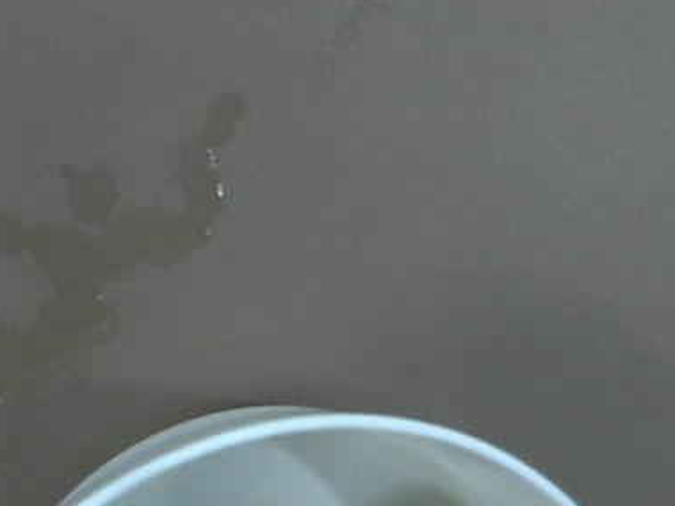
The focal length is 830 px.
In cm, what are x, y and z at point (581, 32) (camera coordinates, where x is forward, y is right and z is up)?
(17.3, 5.0, 4.6)

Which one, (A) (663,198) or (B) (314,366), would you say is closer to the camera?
(B) (314,366)

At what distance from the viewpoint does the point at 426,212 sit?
6.58 inches

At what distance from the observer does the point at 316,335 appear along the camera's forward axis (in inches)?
6.41

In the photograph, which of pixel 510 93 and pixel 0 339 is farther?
pixel 510 93

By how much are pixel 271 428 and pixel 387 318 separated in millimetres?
40

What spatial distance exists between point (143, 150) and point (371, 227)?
4.6cm

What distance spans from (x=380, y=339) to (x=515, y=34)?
6.7 cm

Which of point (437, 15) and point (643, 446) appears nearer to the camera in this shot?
point (437, 15)

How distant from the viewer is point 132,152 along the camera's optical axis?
149 mm

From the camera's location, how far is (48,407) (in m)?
0.15

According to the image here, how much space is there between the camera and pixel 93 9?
144 millimetres

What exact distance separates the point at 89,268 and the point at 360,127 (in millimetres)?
58

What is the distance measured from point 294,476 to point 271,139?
65 millimetres

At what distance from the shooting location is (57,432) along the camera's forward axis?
15.0cm

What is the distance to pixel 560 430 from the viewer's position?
0.18 meters

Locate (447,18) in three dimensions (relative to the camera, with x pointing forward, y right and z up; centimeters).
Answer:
(16.4, 2.2, 4.6)

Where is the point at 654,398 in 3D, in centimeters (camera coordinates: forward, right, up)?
(18.9, 7.1, -3.3)

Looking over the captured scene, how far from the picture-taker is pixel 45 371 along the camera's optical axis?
0.15 meters

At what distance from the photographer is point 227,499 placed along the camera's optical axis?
158mm

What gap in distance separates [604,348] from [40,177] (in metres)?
0.12
